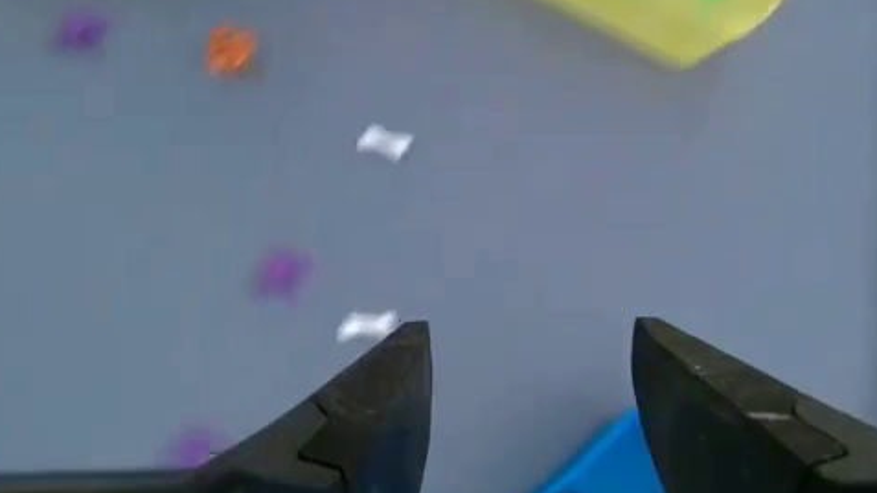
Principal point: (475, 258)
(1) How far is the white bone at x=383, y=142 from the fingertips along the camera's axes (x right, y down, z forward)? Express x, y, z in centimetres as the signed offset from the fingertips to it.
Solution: (-6.0, -8.2, 22.4)
